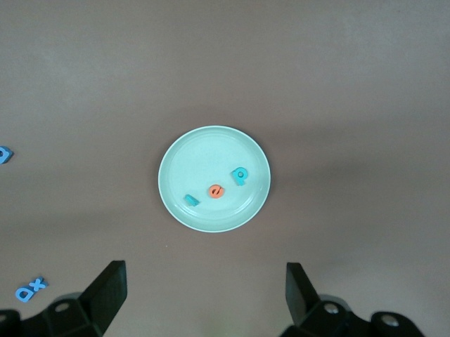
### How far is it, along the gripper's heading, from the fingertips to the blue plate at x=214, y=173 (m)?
Roughly 0.341m

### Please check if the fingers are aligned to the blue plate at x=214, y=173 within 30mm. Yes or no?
Yes

